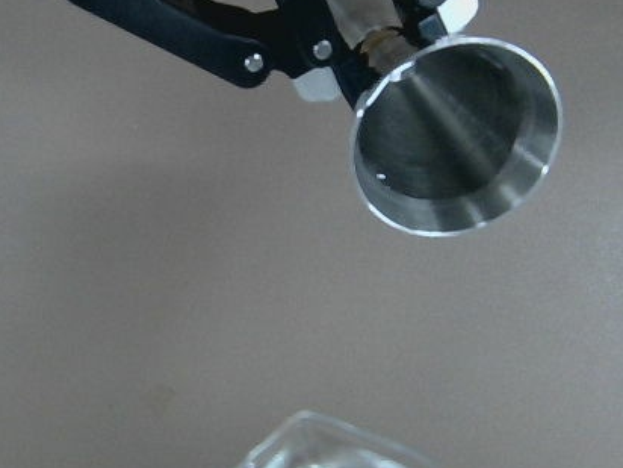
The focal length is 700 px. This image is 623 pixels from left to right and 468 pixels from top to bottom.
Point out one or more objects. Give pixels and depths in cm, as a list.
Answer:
- cup [455,138]: 18.1 cm

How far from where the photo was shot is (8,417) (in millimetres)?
399

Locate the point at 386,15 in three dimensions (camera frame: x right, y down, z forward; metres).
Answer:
(0.022, -0.065, 0.207)

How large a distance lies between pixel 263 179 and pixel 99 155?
0.285 ft

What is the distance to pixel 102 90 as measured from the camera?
34.6 centimetres

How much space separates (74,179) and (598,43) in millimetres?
274

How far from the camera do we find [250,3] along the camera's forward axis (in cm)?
33.7

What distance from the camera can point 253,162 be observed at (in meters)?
0.362

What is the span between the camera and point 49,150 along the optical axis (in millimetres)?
353

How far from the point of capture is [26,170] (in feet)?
1.167

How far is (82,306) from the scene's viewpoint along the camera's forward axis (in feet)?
1.250

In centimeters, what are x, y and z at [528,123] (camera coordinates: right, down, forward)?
(5.1, -2.6, 16.8)

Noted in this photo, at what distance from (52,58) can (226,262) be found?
0.455 feet

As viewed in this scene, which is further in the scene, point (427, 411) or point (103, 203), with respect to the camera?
point (427, 411)

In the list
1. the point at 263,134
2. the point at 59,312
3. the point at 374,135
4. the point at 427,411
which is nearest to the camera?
the point at 374,135

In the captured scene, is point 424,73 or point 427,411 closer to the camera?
point 424,73

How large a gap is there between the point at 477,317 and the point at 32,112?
262 millimetres

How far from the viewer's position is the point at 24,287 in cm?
37.6
